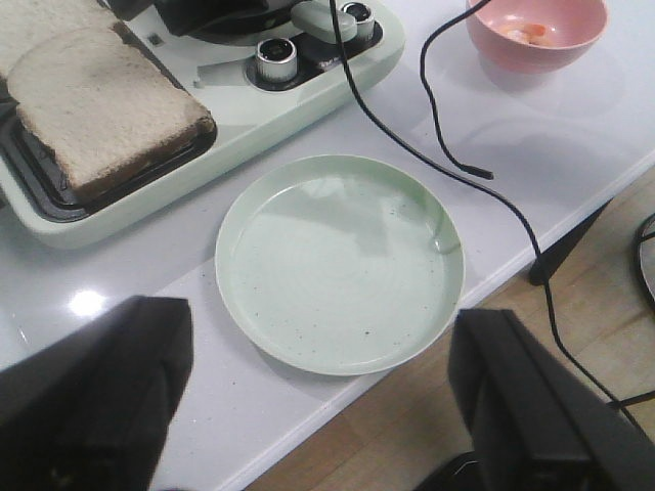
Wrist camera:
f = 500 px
**Question:** distance point [299, 77] and point [555, 443]
[cm] Format: JSON
**Answer:** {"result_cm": 37.9}

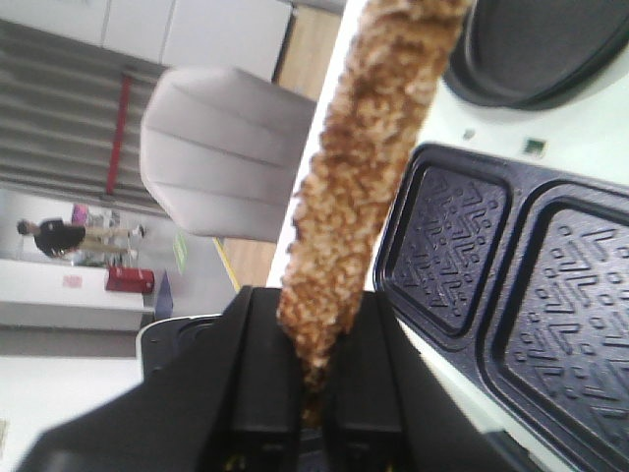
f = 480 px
**Question:** distance point [244, 437] and point [439, 153]
[cm] Format: JSON
**Answer:** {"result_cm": 32.1}

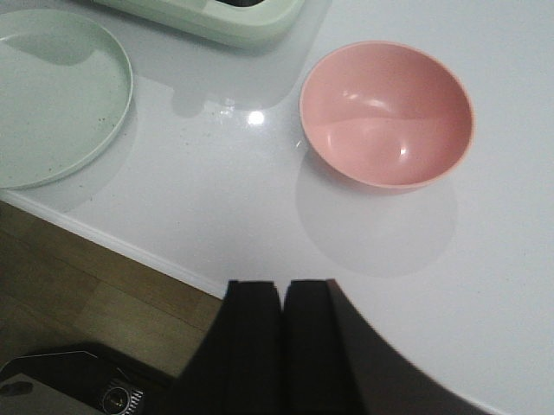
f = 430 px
**Question:** distance point [100, 188] and point [265, 53]
[cm] Format: JSON
**Answer:** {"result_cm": 20.1}

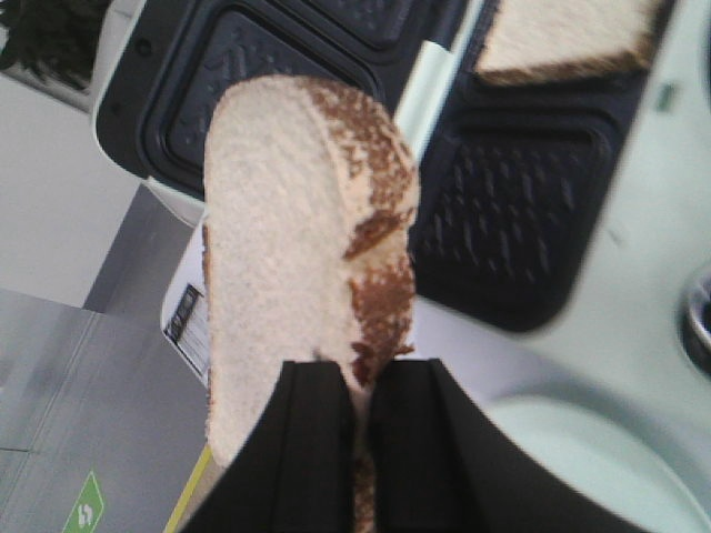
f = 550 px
**Question:** distance point [269, 78] and point [347, 30]
[cm] Format: JSON
**Answer:** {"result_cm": 26.4}

